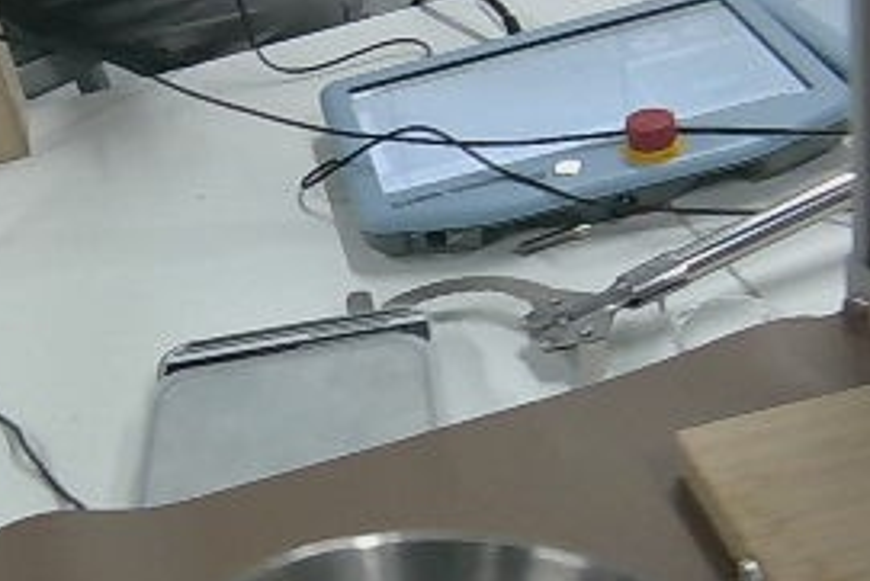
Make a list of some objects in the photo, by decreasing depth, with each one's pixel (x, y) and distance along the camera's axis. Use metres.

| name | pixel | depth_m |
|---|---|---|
| metal tongs | [556, 319] | 0.751 |
| metal tray | [248, 406] | 0.707 |

